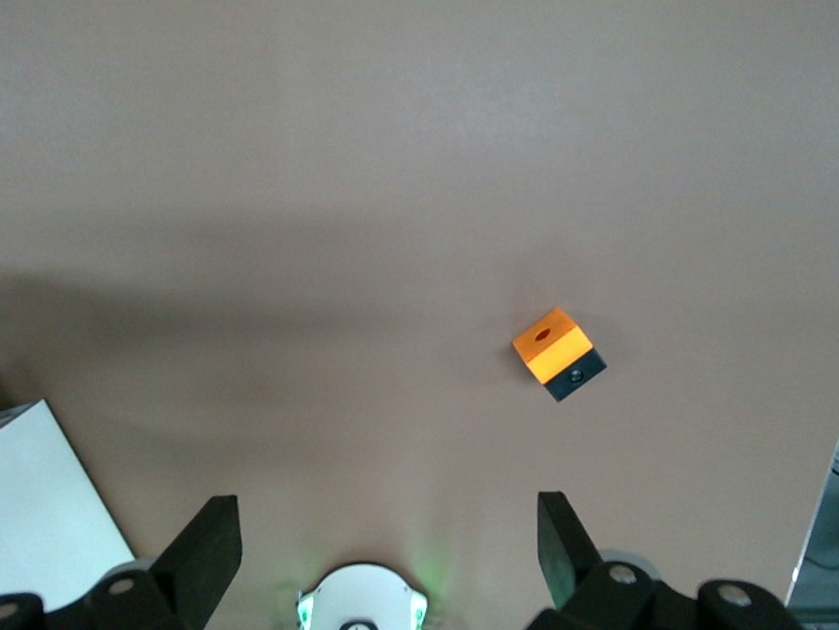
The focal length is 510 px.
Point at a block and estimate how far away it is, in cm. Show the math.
Position in the image: (555, 348)
Edge pixels: (536, 323), (581, 384)
Size in pixels = sqrt((581 - 536)**2 + (384 - 323)**2) = 76 px
Physical size ~ 9.1 cm
Distance from the camera = focal length * physical size / size in pixels = 510 * 9.1 / 76 = 61.1 cm
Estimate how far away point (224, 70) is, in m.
0.528
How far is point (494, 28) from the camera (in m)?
0.529
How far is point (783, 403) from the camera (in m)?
0.691
